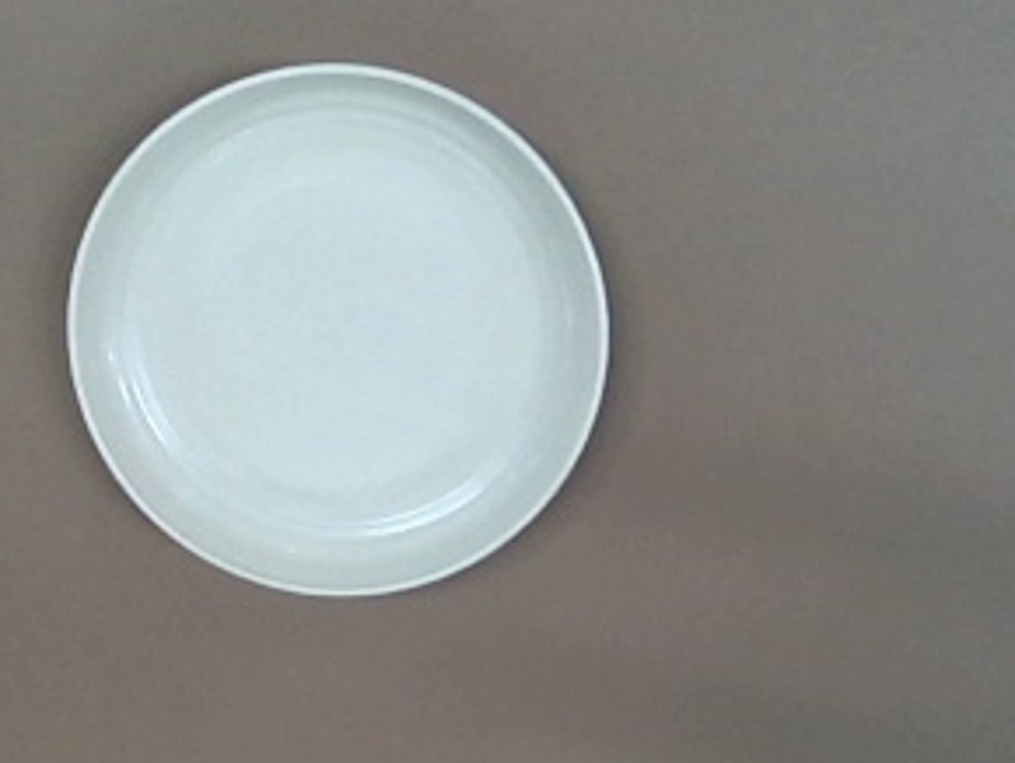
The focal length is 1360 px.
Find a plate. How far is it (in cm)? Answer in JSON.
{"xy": [337, 295], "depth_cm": 51.1}
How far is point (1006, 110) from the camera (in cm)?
47.8
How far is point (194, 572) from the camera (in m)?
0.557
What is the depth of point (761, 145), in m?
0.487
